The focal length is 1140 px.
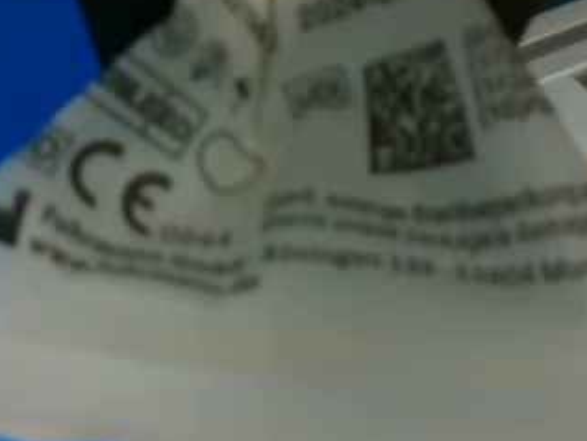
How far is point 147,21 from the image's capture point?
0.332ft

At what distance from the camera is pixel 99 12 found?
0.332 ft

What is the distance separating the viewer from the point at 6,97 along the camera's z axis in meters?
0.285

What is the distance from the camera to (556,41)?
46.8cm

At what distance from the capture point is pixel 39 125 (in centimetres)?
29.7

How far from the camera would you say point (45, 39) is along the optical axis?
0.277 metres
